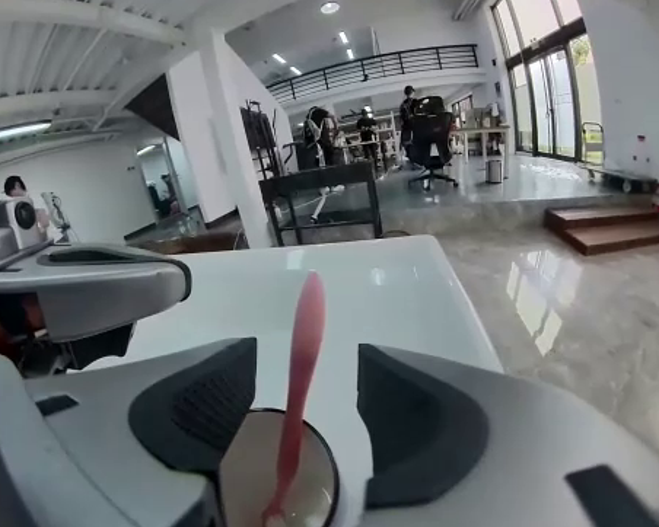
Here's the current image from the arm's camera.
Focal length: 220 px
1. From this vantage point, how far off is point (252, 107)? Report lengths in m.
~2.70 m
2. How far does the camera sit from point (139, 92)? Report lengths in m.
~1.77 m
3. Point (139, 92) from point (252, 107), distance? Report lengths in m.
~1.67 m
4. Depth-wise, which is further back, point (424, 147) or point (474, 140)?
Point (474, 140)
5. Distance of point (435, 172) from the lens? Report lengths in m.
~2.75 m
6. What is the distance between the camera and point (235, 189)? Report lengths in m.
~2.13 m
